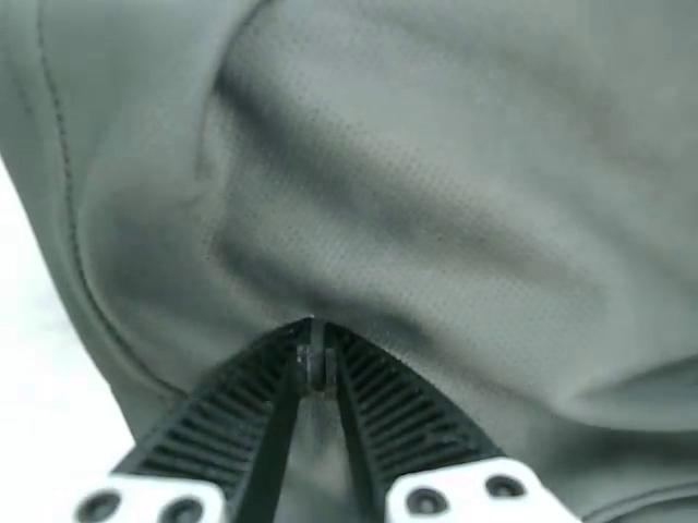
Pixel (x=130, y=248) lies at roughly 4.4 in from the camera.
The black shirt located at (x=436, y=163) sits 4.1 in from the camera.
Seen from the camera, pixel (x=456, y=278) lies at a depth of 4.6 in.
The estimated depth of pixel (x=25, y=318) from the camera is 4.6 in.
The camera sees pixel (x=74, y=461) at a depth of 5.2 in.
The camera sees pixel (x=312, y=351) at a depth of 4.5 in.
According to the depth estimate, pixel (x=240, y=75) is 3.9 in from the camera.
